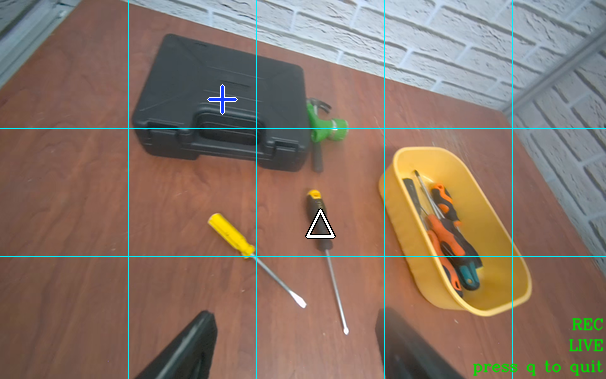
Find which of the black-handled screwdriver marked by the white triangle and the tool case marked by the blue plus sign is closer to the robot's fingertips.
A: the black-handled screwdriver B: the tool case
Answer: A
